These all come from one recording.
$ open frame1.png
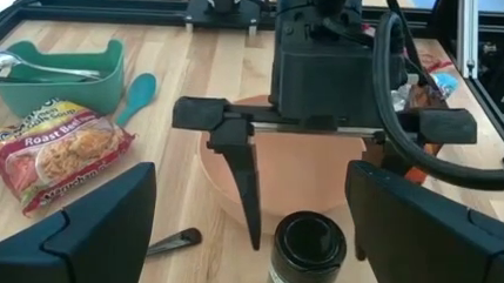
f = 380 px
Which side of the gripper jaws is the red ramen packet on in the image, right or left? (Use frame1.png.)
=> Left.
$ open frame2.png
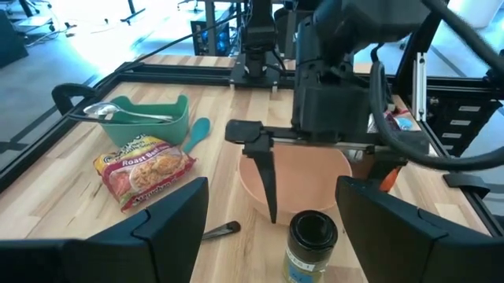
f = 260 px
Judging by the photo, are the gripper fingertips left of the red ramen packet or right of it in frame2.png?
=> Right.
